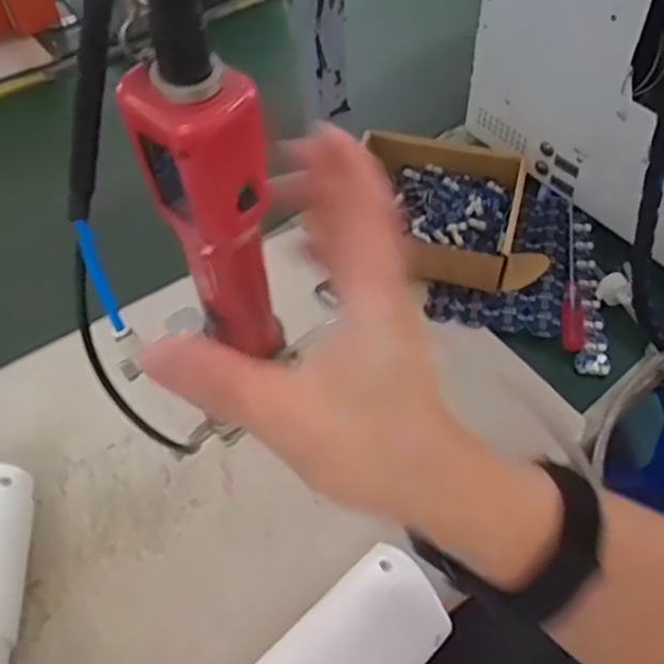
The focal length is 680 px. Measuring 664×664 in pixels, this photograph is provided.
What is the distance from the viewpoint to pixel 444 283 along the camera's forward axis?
618 mm

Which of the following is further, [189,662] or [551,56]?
[551,56]

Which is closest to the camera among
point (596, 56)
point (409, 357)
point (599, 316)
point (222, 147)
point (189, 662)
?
point (222, 147)

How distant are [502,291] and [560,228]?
10.0cm

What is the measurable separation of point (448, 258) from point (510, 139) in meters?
0.176

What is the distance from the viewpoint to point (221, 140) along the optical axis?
0.218 metres

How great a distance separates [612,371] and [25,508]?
0.450m

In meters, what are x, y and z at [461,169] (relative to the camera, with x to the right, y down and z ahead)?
(0.132, -0.166, 0.669)

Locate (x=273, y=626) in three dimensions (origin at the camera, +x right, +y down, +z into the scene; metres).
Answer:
(-0.036, 0.190, 0.484)

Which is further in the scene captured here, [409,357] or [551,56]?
[551,56]

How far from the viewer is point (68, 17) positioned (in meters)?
0.955

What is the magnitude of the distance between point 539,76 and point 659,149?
0.266m

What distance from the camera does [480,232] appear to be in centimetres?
60.9

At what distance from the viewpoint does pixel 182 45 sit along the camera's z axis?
7.54 inches

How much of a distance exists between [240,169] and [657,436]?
46.40 inches

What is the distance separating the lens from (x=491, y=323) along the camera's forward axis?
0.595m

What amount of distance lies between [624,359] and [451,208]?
8.04 inches

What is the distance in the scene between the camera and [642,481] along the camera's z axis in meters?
1.245

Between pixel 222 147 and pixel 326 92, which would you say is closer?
pixel 222 147

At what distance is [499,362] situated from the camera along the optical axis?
568mm

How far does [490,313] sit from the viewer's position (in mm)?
600

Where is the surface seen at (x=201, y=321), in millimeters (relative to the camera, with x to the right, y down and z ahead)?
(-55, -6, 300)

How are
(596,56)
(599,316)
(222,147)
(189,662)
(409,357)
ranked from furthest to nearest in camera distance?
1. (599,316)
2. (596,56)
3. (189,662)
4. (409,357)
5. (222,147)
